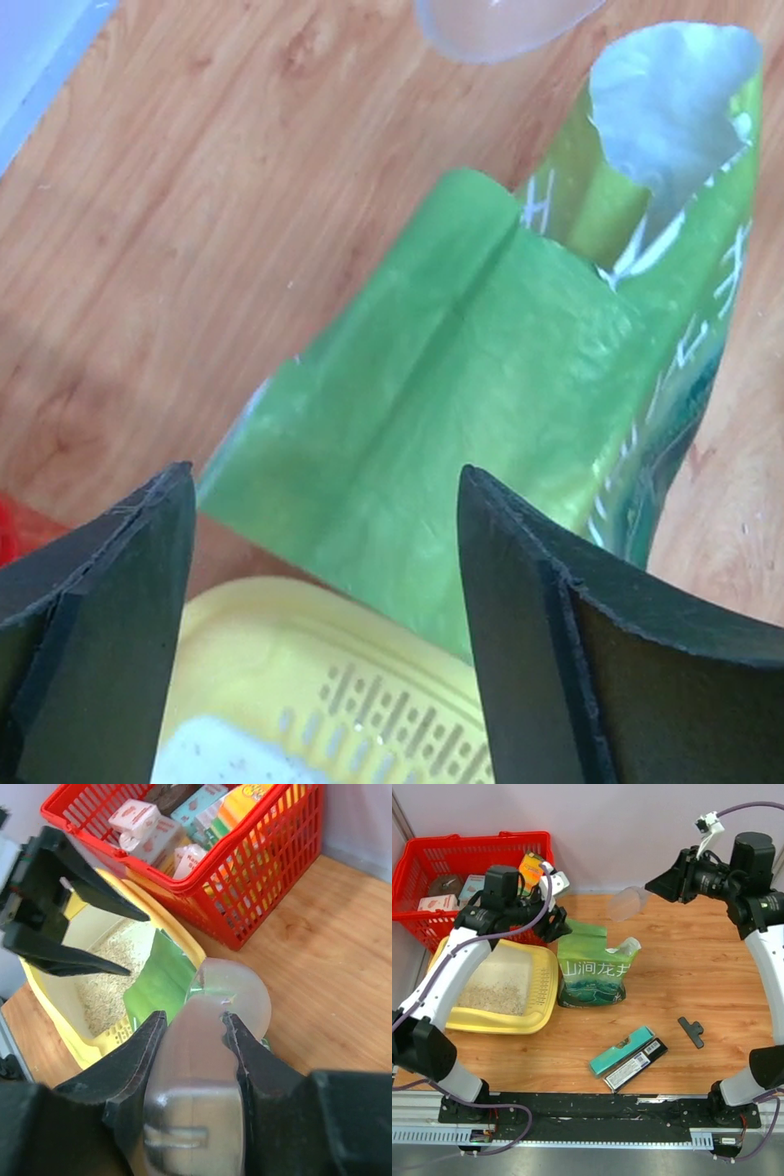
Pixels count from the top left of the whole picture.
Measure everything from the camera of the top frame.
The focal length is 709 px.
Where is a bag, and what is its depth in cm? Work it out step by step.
Location: (477, 376)
Opposite edges: (350, 593), (760, 124)
Apparent size = sqrt((760 - 350)^2 + (593 - 124)^2) = 623 px
True size: about 18.1 cm
Depth = focal length * true size / apparent size = 709 * 18.1 / 623 = 20.6 cm
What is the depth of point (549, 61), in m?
0.477
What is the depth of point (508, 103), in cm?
47.3
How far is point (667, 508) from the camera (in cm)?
40.2
